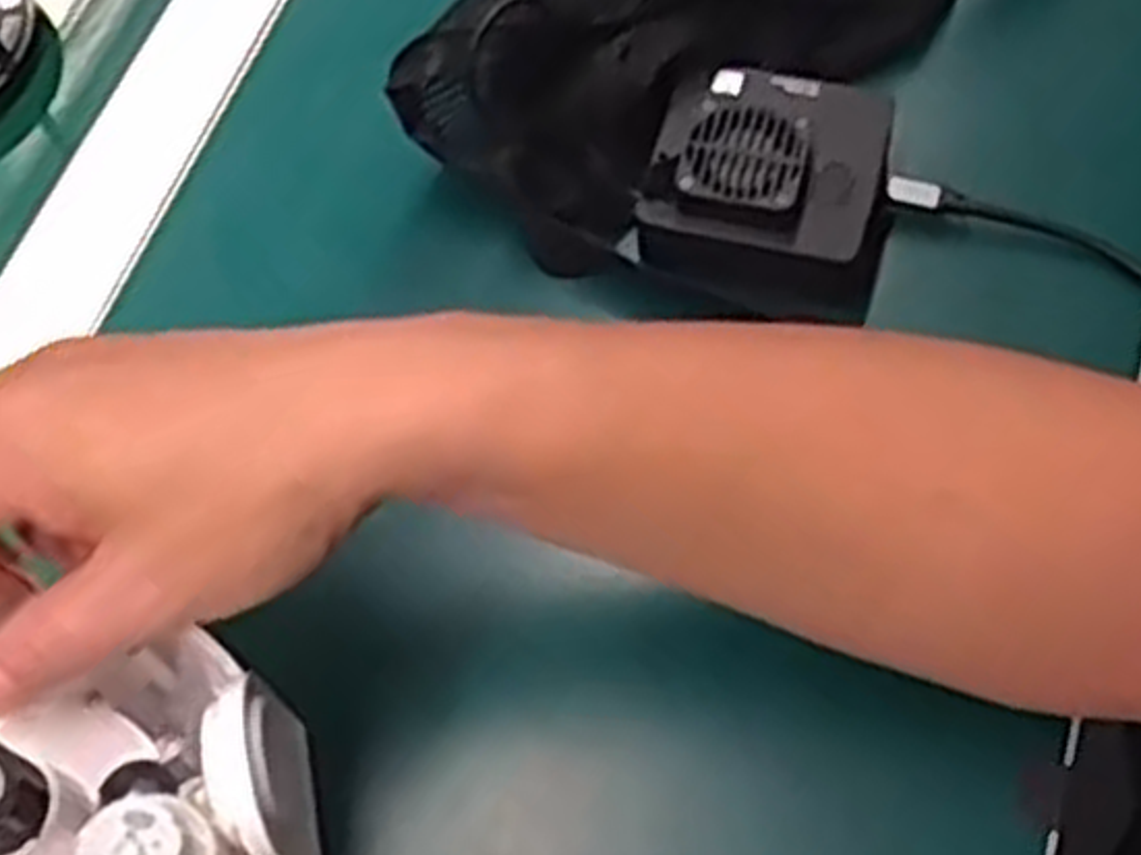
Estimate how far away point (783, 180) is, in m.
0.504
